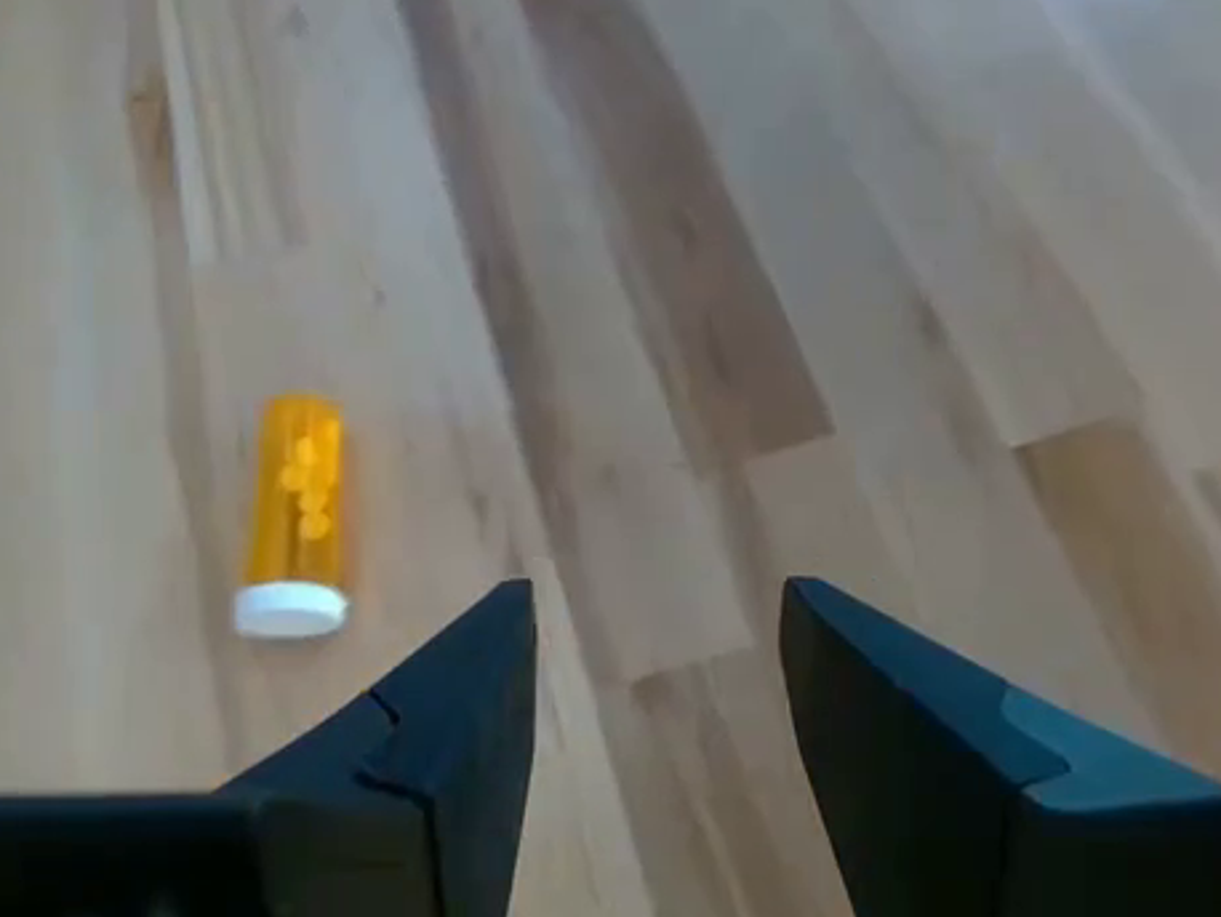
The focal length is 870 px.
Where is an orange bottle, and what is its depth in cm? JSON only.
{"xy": [291, 601], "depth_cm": 21.1}
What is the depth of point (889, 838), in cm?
7.7
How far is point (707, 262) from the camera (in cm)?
27.1
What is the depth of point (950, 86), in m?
0.29
